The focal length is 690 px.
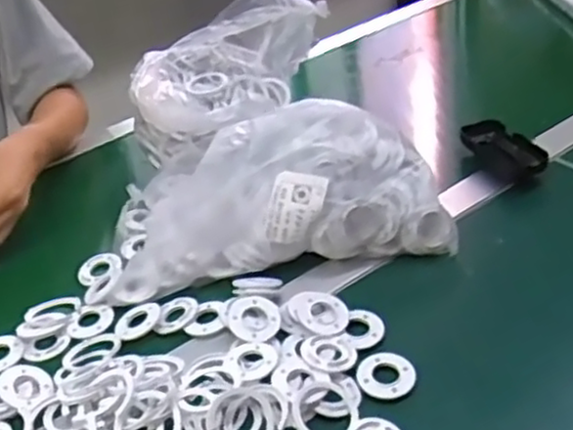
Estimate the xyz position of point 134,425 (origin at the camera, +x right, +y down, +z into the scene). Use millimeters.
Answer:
(-114, 158, 521)

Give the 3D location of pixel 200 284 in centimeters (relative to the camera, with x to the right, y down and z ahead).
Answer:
(-8.2, 6.7, 66.4)

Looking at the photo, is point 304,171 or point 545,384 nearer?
point 545,384

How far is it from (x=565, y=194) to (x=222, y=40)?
0.430 m

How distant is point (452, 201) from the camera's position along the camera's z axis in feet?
2.524

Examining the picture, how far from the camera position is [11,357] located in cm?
61.3

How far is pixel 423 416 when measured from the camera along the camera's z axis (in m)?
0.513

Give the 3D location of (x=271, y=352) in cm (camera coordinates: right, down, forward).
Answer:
(-1.2, 11.2, 56.6)

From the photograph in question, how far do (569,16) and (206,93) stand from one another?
2.169 ft

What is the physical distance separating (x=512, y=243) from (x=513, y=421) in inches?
8.50

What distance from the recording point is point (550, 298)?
616mm

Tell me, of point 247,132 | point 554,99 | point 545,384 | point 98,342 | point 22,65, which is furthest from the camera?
point 554,99

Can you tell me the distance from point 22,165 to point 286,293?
324 millimetres

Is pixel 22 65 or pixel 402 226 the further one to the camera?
pixel 22 65

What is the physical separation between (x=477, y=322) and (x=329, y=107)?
257mm

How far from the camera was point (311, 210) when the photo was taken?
0.637m

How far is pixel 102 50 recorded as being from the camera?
173.9 cm

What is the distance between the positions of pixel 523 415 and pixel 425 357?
8.4 cm

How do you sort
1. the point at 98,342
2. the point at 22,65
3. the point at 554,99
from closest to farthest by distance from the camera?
1. the point at 98,342
2. the point at 22,65
3. the point at 554,99

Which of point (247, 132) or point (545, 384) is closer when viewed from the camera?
point (545, 384)

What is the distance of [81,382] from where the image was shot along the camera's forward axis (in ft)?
1.844

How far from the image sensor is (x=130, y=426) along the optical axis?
0.521 m

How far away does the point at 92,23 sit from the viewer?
170.6 centimetres
